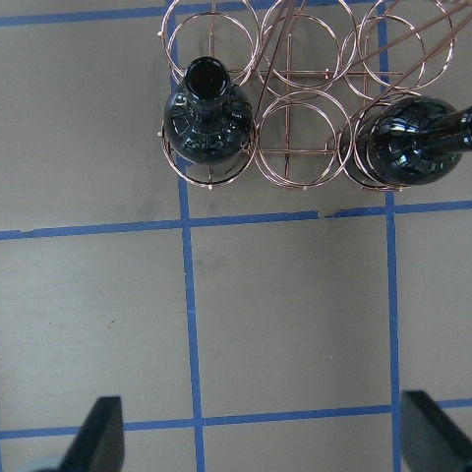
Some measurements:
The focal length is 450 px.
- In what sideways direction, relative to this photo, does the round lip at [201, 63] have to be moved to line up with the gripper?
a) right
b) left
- a) right
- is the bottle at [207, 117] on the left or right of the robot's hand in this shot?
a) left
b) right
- a) left
